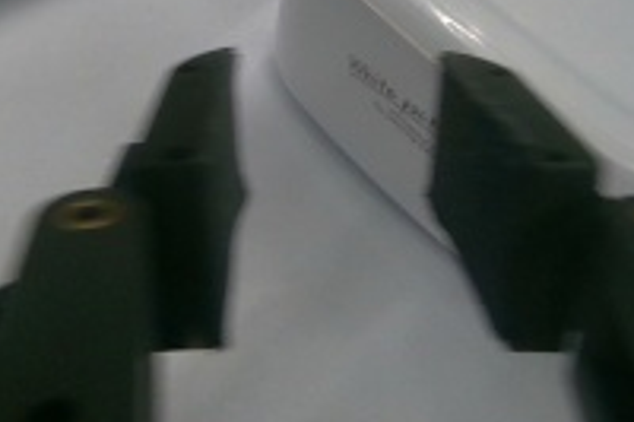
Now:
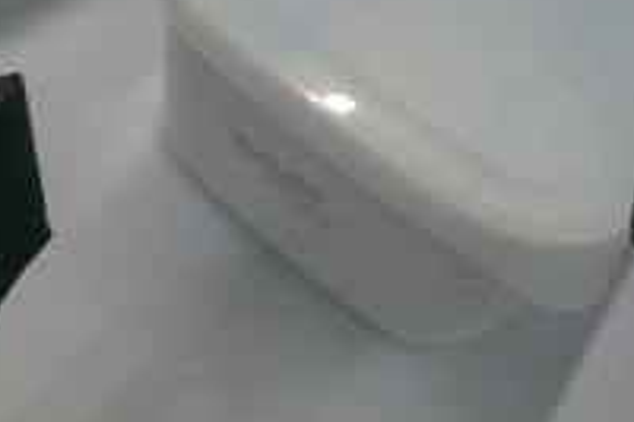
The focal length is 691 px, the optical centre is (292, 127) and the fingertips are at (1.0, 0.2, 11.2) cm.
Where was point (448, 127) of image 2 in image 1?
[583, 63]
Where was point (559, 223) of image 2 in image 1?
out of view
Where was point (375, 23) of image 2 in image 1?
out of view
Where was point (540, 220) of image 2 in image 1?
out of view
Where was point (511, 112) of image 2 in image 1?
out of view
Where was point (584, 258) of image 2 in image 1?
out of view
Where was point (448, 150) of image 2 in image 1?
[582, 85]
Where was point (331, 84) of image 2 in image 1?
[464, 8]
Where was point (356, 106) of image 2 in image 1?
[489, 32]
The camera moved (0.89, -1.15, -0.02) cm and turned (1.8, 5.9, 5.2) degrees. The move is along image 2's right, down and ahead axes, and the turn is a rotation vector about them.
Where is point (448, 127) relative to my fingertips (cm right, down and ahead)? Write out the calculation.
In image 1: (583, 63)
Lens distortion: small
Without the rotation = (583, 63) rotated by (-1.8, -5.9, -5.2) degrees = (496, 65)
Parallax in y = 65 - 127 = -62 px
Pixels from centre = 65 - 127 = -62 px
Depth = (focal length · move down - pixels from centre · move ahead) / parallax = (691 · (-1.15) - (-62) · (-0.02)) / (-62) = (-794.65 - 1.24) / (-62) = -795.89 / (-62) = 12.8 cm
Right of the camera = (x - centre x) · depth / focal length = (448 - 292) · 12.8 / 691 = 2.9 cm
Down from the camera = (y - centre y) · depth / focal length = (127 - 127) · 12.8 / 691 = 0.0 cm
Offset = (right, down, depth) - fingertips = (2.9, 0.0, 12.8) - (1.0, 0.2, 11.2) = (1.9, -0.2, 1.6) cm
Would closing now pinch that exact spot? no
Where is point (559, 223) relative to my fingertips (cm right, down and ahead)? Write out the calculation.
In image 1: out of view, so can't triangulate
Estimated depth ≈ 11.8 cm
Right of the camera = (x - centre x) · depth / focal length = (559 - 292) · 11.8 / 691 = 4.6 cm
Down from the camera = (y - centre y) · depth / focal length = (223 - 127) · 11.8 / 691 = 1.6 cm
Offset = (right, down, depth) - fingertips = (4.6, 1.6, 11.8) - (1.0, 0.2, 11.2) = (3.6, 1.4, 0.6) cm
Would closing now pinch that exact spot? maybe
